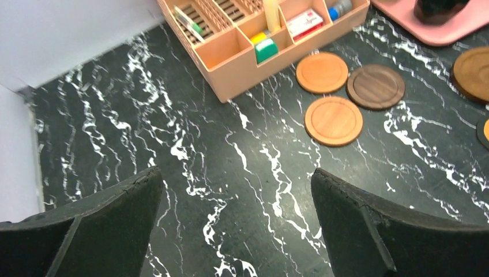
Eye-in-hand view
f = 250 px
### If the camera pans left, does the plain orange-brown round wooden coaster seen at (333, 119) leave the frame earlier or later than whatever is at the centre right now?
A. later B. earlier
B.

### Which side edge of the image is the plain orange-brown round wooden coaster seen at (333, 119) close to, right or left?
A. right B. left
A.

